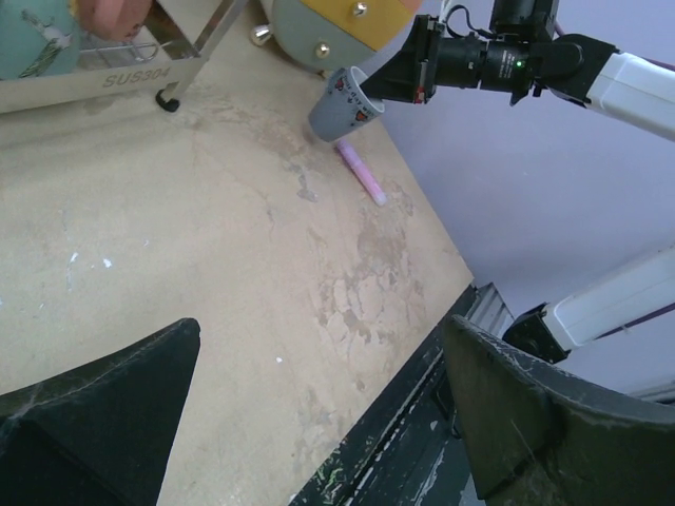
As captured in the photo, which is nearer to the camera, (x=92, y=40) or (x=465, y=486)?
(x=92, y=40)

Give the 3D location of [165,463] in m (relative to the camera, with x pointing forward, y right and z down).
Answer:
(0.119, -0.052, 0.060)

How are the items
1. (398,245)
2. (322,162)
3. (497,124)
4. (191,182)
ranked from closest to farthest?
(191,182) < (322,162) < (398,245) < (497,124)

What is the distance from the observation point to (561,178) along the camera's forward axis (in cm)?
72.2

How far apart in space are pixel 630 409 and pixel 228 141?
460 mm

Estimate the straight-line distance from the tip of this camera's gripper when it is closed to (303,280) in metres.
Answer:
0.30

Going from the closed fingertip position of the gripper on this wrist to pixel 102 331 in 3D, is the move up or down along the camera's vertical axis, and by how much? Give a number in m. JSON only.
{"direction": "down", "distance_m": 0.027}

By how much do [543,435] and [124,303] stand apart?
0.30 meters

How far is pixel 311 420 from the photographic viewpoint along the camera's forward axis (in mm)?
373

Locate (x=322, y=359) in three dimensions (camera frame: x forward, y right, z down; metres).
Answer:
(0.416, -0.021, 0.105)

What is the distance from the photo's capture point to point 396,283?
0.58 metres

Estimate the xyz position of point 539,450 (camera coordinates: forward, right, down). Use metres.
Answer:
(0.078, 0.038, 0.038)

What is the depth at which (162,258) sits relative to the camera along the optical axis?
337 millimetres

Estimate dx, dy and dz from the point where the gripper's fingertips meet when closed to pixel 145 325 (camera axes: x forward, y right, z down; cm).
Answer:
(15.4, -13.8, 2.6)

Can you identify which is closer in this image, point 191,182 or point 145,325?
point 145,325

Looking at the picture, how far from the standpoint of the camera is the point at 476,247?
2.719ft

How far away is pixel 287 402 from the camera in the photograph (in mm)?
363

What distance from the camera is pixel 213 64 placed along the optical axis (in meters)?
0.51

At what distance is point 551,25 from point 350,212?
32.9cm

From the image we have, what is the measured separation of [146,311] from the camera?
307 millimetres

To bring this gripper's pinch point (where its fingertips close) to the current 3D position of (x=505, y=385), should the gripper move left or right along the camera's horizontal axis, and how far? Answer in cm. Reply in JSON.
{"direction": "right", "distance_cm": 4.6}

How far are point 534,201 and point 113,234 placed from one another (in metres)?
0.69

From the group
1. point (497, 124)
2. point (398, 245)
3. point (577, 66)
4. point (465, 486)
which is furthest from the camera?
point (497, 124)

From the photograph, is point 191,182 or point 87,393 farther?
point 191,182

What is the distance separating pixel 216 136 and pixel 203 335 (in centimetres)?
23.1

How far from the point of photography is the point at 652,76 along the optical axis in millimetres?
410

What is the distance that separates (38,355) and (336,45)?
1.871 ft
